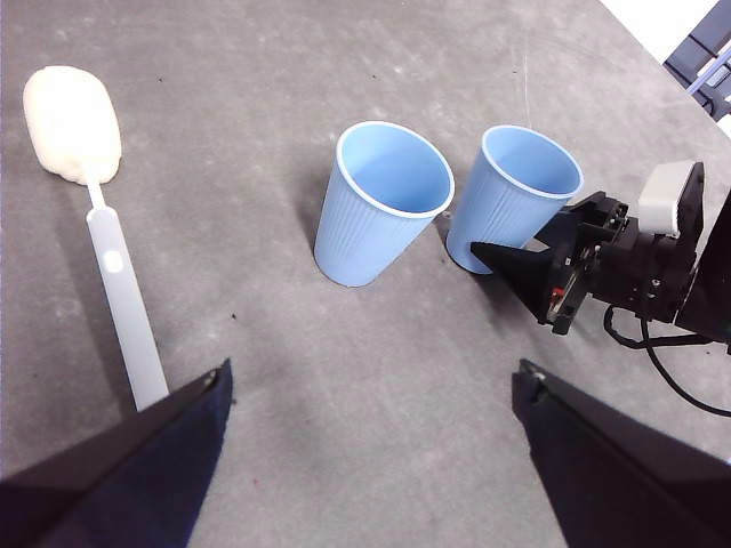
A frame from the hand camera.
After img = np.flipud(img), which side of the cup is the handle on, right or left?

left

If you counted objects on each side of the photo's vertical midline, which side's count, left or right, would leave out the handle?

right

